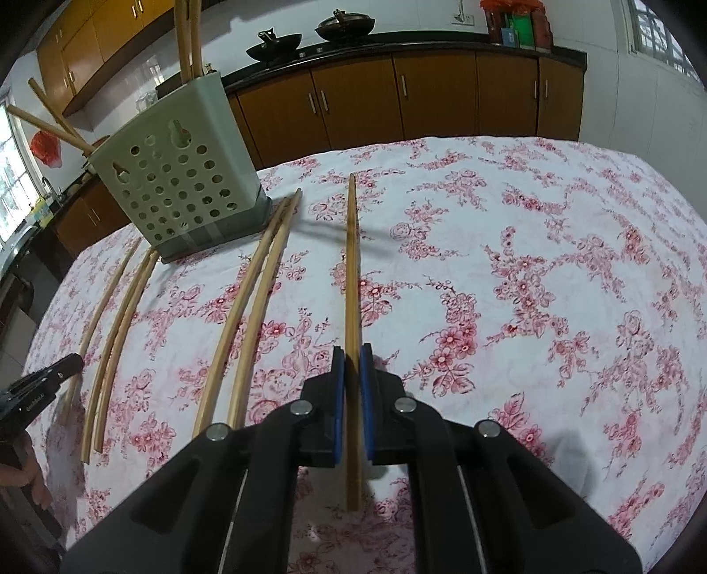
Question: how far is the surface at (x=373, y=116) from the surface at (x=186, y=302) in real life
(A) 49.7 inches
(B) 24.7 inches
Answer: (A)

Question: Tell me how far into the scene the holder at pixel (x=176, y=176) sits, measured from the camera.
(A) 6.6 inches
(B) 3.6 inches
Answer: (A)

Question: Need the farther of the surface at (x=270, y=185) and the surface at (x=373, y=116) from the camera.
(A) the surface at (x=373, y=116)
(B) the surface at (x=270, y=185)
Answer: (A)

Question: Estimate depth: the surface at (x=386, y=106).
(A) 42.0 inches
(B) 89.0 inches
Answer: (A)

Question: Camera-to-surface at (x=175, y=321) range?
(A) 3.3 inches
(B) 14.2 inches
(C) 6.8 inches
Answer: (C)

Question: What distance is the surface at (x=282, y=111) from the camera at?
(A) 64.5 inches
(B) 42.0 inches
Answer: (B)

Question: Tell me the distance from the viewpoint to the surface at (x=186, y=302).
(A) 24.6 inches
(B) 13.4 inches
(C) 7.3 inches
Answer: (C)

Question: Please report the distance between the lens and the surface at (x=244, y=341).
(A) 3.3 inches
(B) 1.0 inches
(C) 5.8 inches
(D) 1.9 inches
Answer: (C)

